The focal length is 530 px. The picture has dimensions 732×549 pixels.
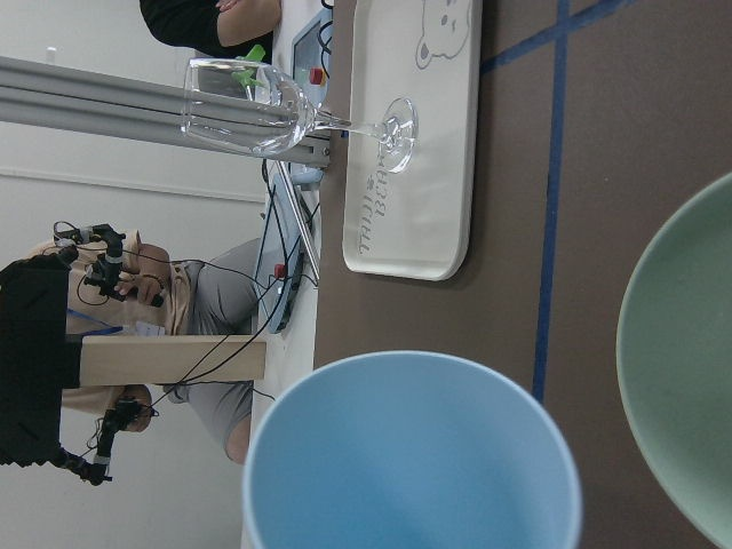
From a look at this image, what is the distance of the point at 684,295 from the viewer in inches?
8.61

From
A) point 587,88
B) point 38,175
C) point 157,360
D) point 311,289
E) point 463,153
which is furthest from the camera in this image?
point 38,175

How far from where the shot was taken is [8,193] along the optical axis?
215.8 cm

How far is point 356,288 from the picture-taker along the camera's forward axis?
1.934 feet

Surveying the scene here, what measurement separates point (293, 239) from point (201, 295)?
2.148 ft

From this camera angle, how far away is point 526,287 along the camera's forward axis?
0.355m

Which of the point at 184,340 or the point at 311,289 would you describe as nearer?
the point at 311,289

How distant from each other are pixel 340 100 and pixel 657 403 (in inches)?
20.72

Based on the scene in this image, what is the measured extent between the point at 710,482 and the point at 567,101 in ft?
0.742

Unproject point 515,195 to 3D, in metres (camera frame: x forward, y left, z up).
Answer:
(0.367, -0.103, 0.057)

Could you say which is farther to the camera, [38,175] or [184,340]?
[38,175]

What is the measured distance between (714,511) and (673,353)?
0.061m

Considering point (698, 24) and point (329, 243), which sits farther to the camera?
point (329, 243)

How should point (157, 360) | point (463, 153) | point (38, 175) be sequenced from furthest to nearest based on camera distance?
1. point (38, 175)
2. point (157, 360)
3. point (463, 153)

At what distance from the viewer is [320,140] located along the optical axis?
656 millimetres

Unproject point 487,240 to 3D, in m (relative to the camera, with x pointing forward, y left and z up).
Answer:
(0.392, -0.089, 0.027)

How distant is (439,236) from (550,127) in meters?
0.134

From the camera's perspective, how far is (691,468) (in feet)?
0.670

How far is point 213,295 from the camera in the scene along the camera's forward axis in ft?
5.023

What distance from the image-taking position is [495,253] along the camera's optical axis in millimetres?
383

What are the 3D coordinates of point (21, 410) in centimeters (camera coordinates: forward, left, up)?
(106.4, 69.4, -26.6)

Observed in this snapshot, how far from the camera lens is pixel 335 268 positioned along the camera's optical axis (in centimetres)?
64.4

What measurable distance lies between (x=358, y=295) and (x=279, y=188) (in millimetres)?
609
